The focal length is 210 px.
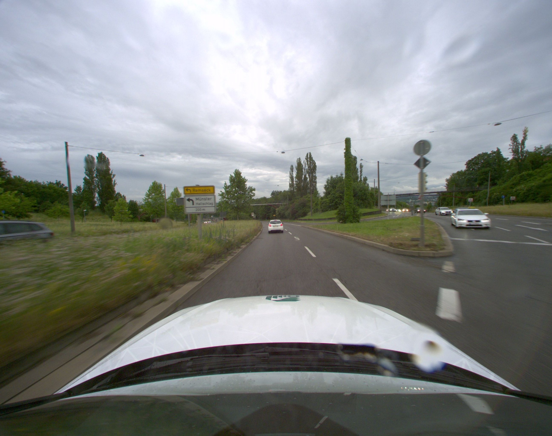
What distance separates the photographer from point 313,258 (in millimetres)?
7997

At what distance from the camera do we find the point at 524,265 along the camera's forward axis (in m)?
5.81

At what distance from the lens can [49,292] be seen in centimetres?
243

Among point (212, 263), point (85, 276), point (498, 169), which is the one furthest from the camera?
point (498, 169)

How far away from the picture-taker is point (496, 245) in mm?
8669

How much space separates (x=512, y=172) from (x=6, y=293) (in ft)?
348

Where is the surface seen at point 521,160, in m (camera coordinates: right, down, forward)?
(77.21, -17.70, 65.90)

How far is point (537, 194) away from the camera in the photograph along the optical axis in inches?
1886

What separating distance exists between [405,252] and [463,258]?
5.41ft

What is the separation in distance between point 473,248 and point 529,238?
13.7 ft

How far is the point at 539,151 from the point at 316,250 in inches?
4114

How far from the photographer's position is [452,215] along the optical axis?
18.0 metres

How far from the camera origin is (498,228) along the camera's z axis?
13.8m

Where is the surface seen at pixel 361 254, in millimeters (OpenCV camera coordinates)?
(3289, 1494, 8290)

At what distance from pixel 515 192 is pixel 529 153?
37.3m

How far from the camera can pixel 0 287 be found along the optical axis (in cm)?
274

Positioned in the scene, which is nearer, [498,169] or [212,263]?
[212,263]

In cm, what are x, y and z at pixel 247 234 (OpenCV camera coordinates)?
(-225, 124, 1426)

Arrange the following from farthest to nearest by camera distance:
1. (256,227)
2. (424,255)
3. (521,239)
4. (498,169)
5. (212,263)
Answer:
1. (498,169)
2. (256,227)
3. (521,239)
4. (424,255)
5. (212,263)

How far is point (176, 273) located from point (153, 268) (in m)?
1.08

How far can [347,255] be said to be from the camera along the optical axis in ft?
26.6

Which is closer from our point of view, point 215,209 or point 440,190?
point 215,209
